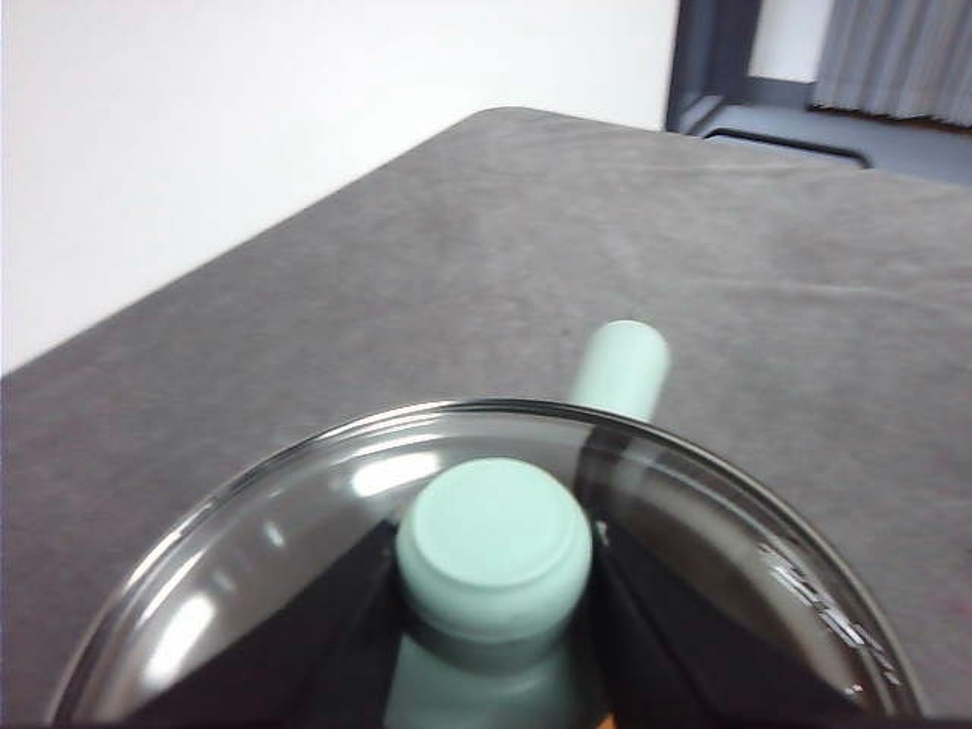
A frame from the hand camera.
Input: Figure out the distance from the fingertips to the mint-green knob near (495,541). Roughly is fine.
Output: ~0.02 m
